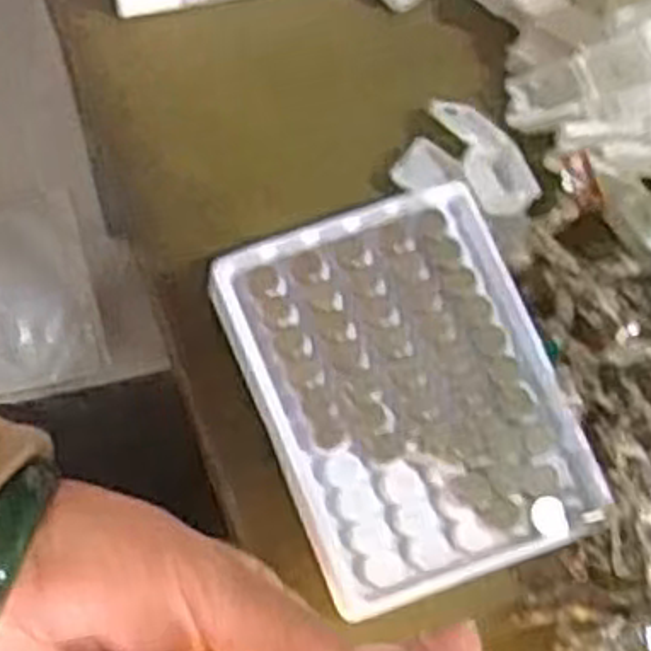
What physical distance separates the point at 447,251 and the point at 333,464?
83 millimetres

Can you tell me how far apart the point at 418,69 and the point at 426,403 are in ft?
0.470

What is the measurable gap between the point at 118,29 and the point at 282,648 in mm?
268

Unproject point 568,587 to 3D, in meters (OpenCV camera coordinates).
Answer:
(0.081, 0.087, 0.368)

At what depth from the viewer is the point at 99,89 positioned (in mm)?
431

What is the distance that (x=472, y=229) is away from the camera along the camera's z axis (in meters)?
0.394

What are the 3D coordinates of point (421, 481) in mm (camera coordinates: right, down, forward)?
(31, 51, 360)

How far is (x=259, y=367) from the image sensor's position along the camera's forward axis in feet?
1.220

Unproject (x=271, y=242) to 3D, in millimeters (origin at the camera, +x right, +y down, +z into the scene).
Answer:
(-18, -27, 382)

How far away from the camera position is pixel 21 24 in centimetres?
122.8

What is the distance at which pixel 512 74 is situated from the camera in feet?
1.424

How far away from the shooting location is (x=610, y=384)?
0.374 m

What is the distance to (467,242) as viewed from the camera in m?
0.391

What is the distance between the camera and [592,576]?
36.6 centimetres

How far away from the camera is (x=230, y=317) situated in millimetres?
378
